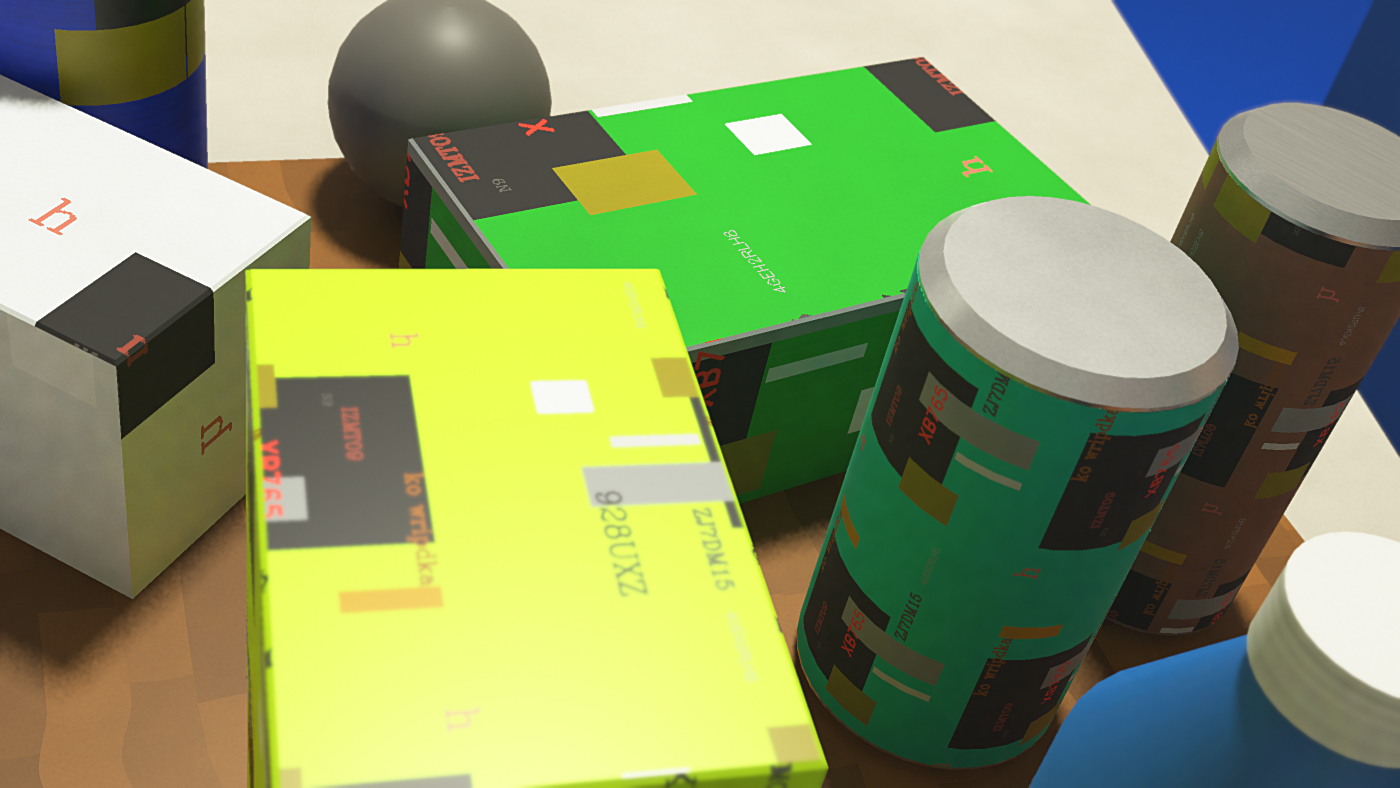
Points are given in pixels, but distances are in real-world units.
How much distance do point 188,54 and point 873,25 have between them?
0.318 m

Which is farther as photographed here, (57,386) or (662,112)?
(662,112)

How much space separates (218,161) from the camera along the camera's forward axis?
0.514 metres

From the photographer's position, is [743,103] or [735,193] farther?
[743,103]

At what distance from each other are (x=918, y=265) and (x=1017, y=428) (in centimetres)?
4.0

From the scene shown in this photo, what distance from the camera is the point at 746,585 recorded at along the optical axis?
213mm

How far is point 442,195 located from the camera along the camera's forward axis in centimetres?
41.8

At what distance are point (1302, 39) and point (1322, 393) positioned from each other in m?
2.626

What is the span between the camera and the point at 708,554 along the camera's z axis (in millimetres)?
216

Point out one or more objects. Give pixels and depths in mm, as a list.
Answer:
- can (1303, 341): 361 mm

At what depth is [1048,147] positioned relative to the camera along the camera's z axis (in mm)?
612

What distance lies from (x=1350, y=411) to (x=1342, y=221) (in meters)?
0.196

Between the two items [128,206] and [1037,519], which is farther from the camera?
[128,206]

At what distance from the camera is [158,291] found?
1.154 ft

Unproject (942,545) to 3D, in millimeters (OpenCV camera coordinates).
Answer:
(50, 31, 339)

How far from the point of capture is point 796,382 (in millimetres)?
416

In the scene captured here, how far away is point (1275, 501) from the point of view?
398mm

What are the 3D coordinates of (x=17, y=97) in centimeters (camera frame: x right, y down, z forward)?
(-16.3, -7.1, 39.5)
